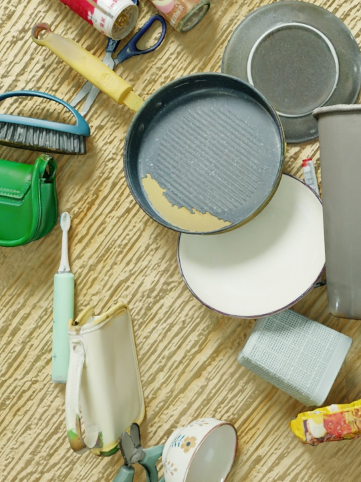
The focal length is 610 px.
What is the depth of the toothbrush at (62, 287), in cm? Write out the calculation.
Opposite edges: (66, 212), (61, 383)
Actual size across the line of sight ~ 22.1 cm
Size in pixels = sqrt((66 - 61)**2 + (383 - 212)**2) = 171 px
Depth = focal length * actual size / size in pixels = 610 * 22.1 / 171 = 78.8 cm
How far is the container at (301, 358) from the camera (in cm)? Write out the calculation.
Opposite edges: (250, 334), (337, 375)
Actual size across the line of sight ~ 11.9 cm
Size in pixels = sqrt((337 - 250)**2 + (375 - 334)**2) = 96 px
Depth = focal length * actual size / size in pixels = 610 * 11.9 / 96 = 75.6 cm
